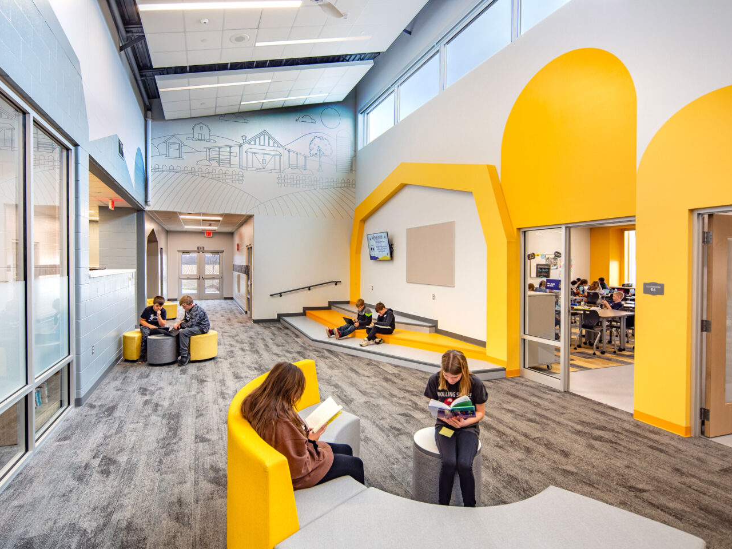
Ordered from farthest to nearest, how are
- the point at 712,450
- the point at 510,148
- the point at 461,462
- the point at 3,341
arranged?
1. the point at 510,148
2. the point at 712,450
3. the point at 3,341
4. the point at 461,462

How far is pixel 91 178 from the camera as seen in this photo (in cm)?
613

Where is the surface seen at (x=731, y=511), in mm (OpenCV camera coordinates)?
(2302, 1497, 2645)

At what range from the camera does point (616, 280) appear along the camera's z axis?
12.7 metres

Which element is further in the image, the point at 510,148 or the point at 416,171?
the point at 416,171

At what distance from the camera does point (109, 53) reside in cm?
564

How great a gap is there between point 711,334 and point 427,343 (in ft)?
12.5

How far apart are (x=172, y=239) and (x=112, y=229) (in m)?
6.95

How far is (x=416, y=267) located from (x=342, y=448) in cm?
614

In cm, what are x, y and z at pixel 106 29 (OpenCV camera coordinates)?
(-351, -330, 542)

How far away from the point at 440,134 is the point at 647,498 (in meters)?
6.22

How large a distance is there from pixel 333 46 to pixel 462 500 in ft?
25.2

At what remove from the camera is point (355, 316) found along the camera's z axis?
9.79 m

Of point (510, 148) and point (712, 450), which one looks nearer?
point (712, 450)

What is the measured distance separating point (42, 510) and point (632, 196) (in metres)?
5.60

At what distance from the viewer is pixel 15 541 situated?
2.22 meters

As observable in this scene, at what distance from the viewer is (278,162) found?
10.9 m

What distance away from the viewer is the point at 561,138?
5.08 meters

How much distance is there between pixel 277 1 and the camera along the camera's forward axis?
5.52m

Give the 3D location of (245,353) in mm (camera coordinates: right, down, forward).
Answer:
(-2135, 1404, 7186)

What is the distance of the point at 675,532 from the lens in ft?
5.98

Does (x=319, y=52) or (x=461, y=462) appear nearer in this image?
(x=461, y=462)

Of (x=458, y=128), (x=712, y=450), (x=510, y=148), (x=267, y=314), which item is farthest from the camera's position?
(x=267, y=314)
